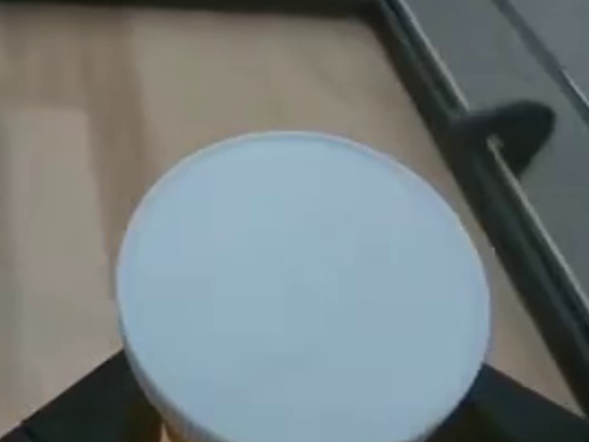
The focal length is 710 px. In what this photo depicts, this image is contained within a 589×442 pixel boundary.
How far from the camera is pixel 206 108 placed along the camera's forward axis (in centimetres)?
43.8

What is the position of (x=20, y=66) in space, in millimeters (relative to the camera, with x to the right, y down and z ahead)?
(-165, -93, 414)

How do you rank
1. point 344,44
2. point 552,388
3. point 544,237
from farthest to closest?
point 344,44
point 544,237
point 552,388

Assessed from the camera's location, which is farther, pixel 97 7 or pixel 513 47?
pixel 513 47

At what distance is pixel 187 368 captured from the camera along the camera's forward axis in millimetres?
77

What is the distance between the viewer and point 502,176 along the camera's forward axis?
0.452 m

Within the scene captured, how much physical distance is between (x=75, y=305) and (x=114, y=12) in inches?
9.44

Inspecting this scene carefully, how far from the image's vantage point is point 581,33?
2650 millimetres

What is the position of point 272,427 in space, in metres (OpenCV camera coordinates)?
(-0.003, 0.022, 0.076)

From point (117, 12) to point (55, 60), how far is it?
0.071m

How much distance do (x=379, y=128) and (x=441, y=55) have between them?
0.088 m

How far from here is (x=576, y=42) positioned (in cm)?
260.6

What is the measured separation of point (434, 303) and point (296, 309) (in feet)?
0.055

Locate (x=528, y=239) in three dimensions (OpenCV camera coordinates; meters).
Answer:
(0.133, 0.011, 0.426)

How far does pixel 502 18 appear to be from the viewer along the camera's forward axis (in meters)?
2.570

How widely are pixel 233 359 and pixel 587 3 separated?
3.077 metres

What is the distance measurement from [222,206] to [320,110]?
38.9 centimetres

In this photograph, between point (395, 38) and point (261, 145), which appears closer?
point (261, 145)

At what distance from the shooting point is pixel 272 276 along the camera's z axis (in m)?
0.085

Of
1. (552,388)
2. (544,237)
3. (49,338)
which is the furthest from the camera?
(544,237)

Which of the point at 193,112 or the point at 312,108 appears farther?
the point at 312,108

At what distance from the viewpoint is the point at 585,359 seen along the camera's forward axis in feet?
1.249

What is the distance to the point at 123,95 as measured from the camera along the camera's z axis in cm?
42.4
